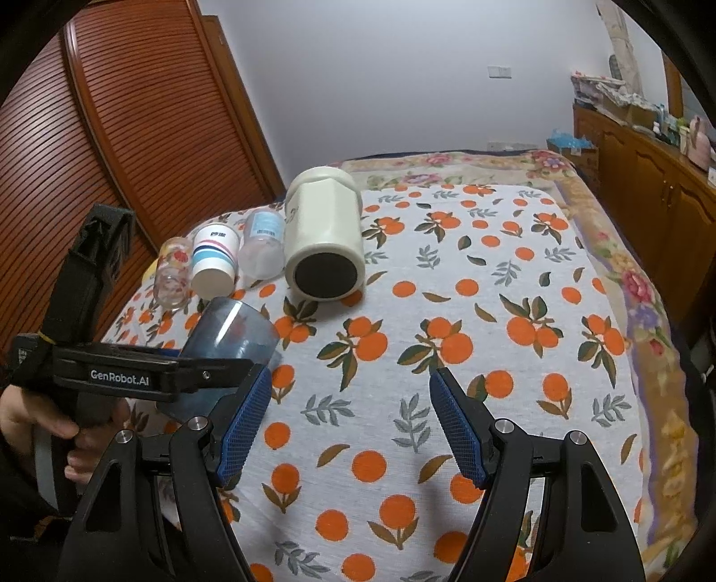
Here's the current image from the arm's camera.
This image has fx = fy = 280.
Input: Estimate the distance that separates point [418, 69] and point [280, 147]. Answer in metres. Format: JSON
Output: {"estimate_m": 1.380}
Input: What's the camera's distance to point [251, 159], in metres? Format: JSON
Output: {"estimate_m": 1.232}
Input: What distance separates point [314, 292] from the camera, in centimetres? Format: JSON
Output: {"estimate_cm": 24.5}
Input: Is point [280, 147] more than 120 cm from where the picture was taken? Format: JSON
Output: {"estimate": true}
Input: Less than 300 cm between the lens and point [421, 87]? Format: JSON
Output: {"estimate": true}
